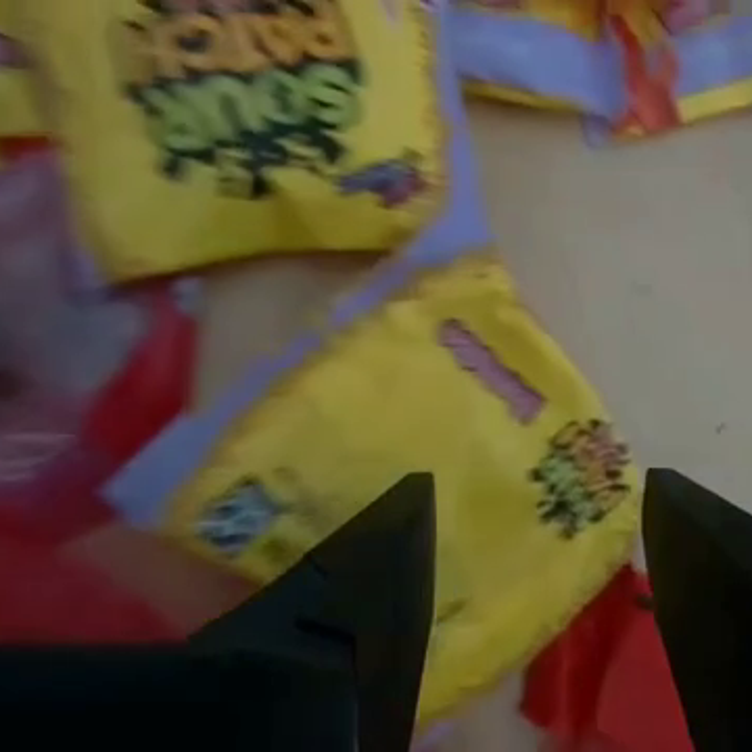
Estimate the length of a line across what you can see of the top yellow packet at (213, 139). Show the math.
Physical size ≈ 6.5 cm
Endpoints: (63, 139), (441, 139)
Size in the image = 441 − 63 = 378 px
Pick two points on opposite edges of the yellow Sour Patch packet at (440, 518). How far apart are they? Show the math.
Physical size ≈ 6.9 cm
Endpoints: (305, 368), (548, 638)
Size in the image = √((548 − 305)² + (638 − 368)²) = 363 px
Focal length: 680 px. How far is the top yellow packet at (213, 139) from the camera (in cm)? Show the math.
Distance from the camera = focal length × physical size ÷ size in the image = 680 × 6.5 ÷ 378 = 11.7 cm
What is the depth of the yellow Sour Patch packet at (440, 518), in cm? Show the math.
Distance from the camera = focal length × physical size ÷ size in the image = 680 × 6.9 ÷ 363 = 12.9 cm
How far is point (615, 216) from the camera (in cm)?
15.8
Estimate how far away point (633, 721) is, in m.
0.135
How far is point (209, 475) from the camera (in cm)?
11.0
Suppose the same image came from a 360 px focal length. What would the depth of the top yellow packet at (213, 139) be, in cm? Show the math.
Distance from the camera = focal length × physical size ÷ size in the image = 360 × 6.5 ÷ 378 = 6.2 cm
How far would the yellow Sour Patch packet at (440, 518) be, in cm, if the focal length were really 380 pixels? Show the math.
Distance from the camera = focal length × physical size ÷ size in the image = 380 × 6.9 ÷ 363 = 7.2 cm
